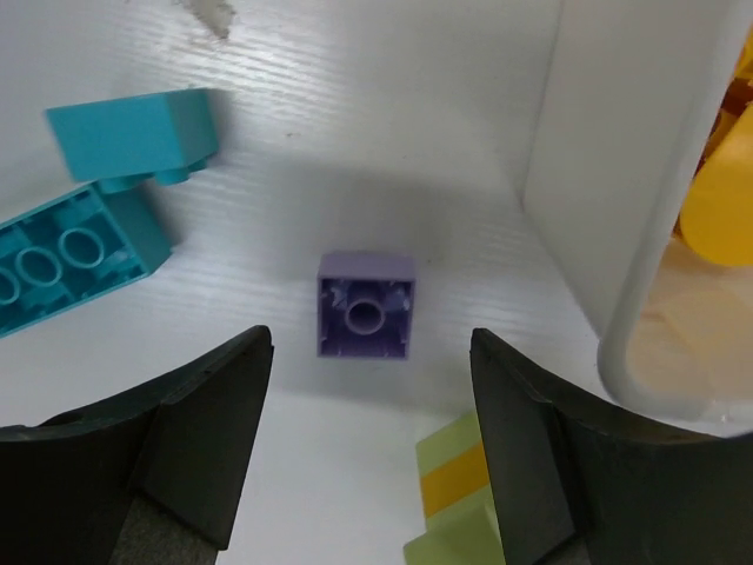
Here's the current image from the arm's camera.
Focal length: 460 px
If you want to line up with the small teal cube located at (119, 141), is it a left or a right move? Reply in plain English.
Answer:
My answer: left.
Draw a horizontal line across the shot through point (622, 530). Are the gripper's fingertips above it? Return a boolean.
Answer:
True.
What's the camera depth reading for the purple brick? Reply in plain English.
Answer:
Estimated at 152mm.
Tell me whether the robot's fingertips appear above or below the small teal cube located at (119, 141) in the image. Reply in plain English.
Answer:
In the image, the robot's fingertips are below the small teal cube located at (119, 141).
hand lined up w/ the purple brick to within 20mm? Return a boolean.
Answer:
true
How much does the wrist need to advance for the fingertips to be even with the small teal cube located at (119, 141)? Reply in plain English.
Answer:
22mm or so.
